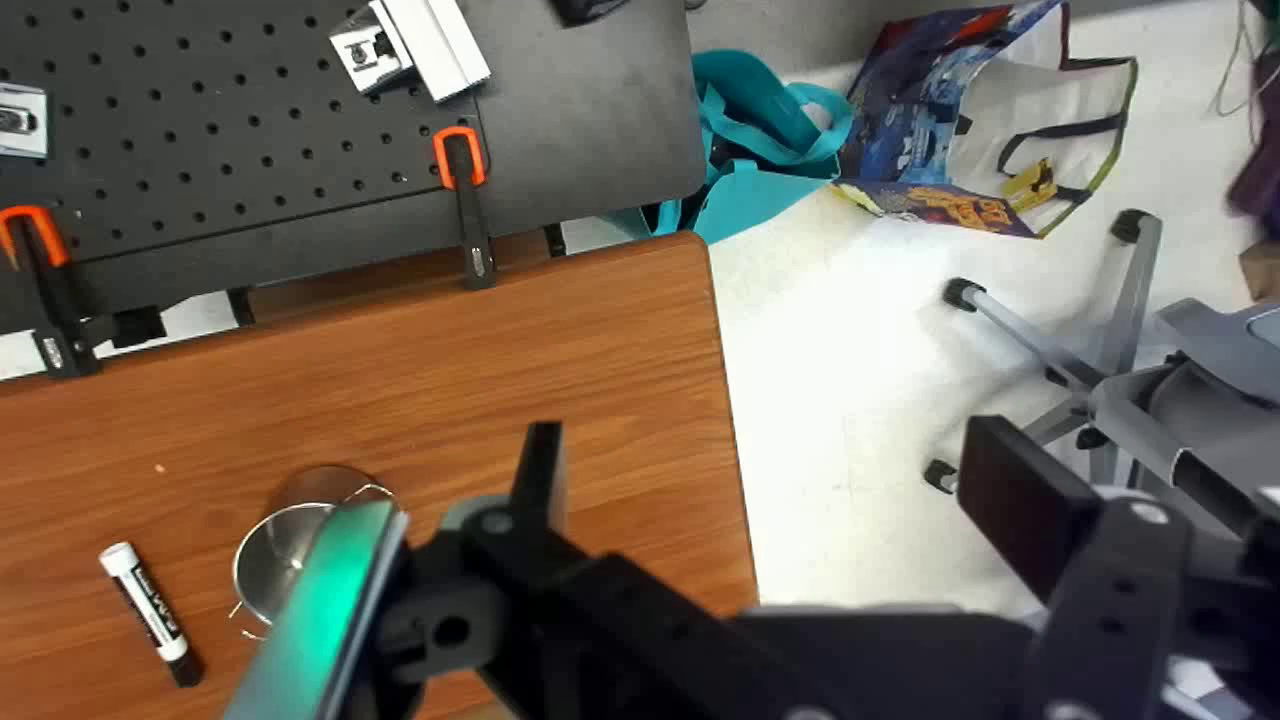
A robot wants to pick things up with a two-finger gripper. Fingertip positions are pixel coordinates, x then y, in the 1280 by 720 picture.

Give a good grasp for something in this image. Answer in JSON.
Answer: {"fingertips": [[135, 622], [186, 603]]}

